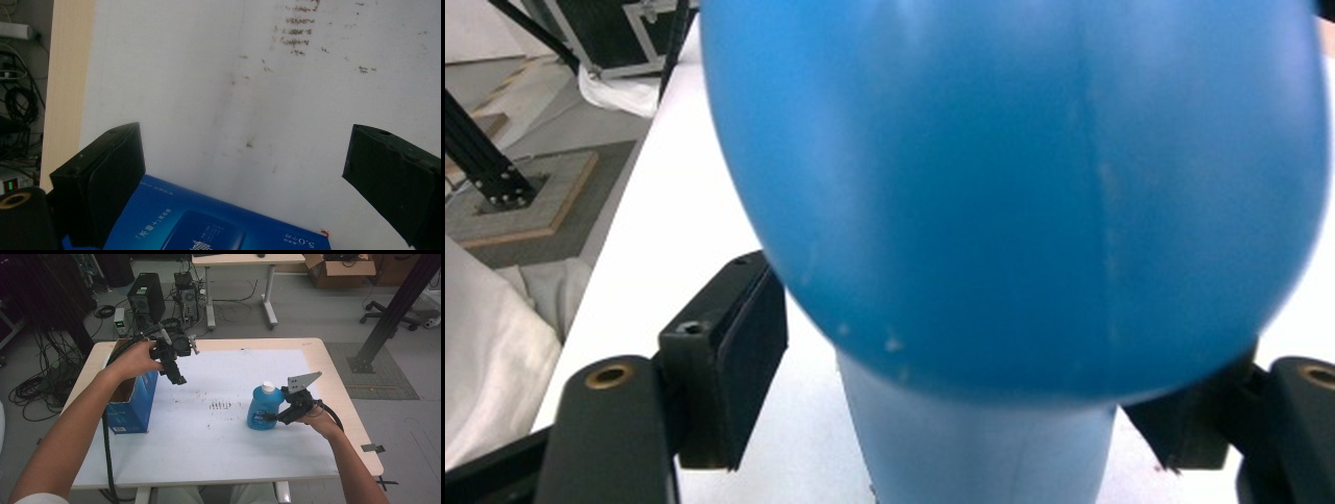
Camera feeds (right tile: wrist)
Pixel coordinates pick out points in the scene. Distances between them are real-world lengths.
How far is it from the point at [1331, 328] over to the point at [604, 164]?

Approximately 1.8 m.

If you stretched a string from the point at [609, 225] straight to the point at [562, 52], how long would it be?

Approximately 1.0 m.

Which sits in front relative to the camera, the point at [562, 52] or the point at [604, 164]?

The point at [604, 164].

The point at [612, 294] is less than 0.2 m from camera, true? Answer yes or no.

No.

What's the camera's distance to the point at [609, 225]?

Approximately 1.3 m.

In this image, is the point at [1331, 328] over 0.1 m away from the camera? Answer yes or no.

Yes.

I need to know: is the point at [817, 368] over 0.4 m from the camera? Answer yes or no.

No.

